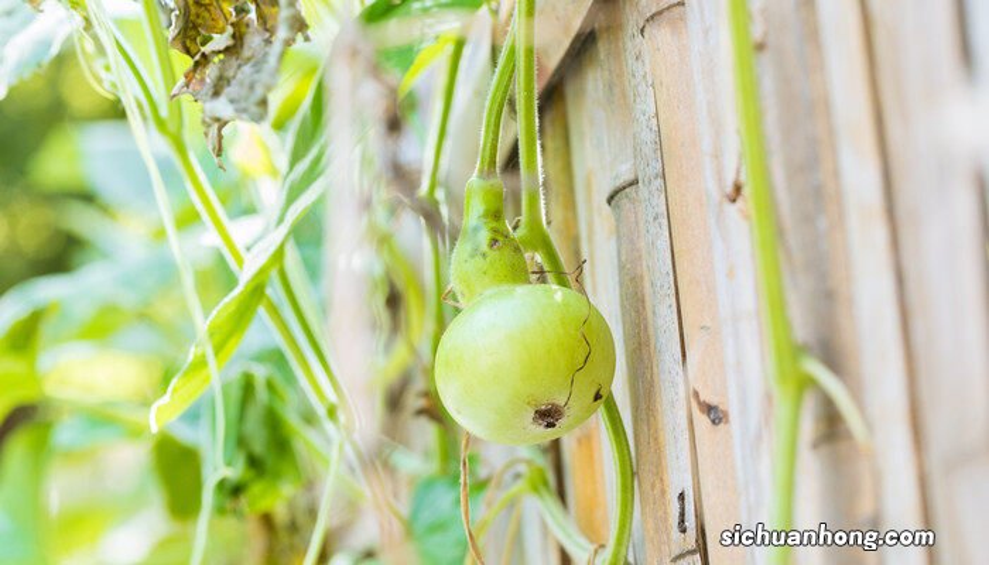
lens-to-bottle gourd fruit distance - 31.8 in
the bottle gourd fruit located at (517, 339) to the green leaf located at (231, 317) straight line - 11.7 in
depth to the green leaf located at (231, 317) - 41.4 in
